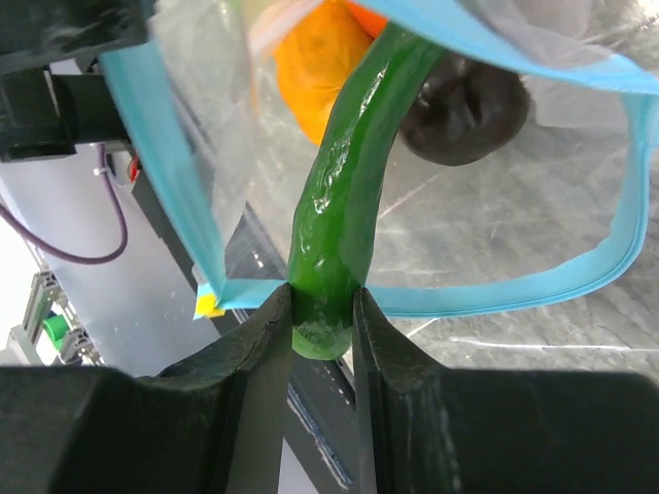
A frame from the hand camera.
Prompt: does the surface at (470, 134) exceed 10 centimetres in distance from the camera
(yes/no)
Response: yes

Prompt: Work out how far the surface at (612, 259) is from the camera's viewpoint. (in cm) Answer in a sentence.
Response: The estimated depth of the surface at (612, 259) from the camera is 13.3 centimetres.

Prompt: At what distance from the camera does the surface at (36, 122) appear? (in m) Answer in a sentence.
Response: From where the picture was taken, the surface at (36, 122) is about 0.317 metres away.

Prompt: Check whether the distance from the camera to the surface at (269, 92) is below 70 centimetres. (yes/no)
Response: yes

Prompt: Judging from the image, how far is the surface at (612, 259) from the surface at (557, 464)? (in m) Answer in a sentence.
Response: The Euclidean distance from the surface at (612, 259) to the surface at (557, 464) measures 0.130 metres.

